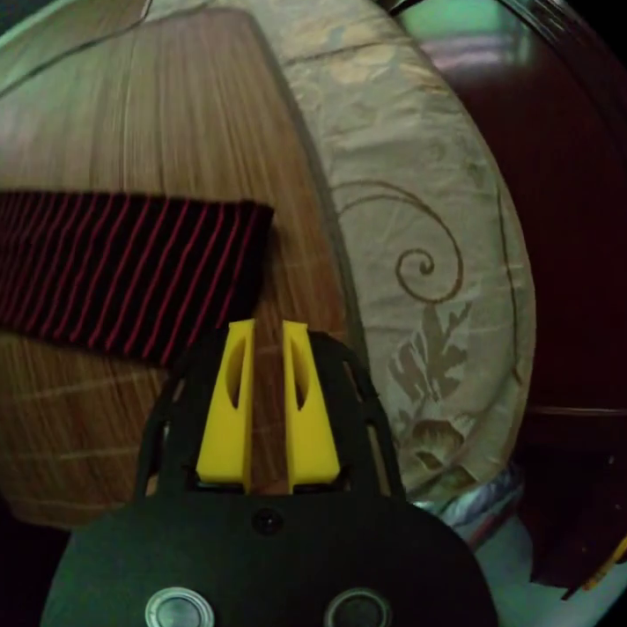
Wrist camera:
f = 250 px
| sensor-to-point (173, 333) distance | 201mm. |
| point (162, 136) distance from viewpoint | 209mm. |
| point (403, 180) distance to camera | 253mm. |
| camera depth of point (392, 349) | 259mm. |
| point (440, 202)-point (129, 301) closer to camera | Point (129, 301). |
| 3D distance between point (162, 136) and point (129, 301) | 198mm. |
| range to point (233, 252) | 222mm. |
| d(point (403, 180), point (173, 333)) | 293mm. |
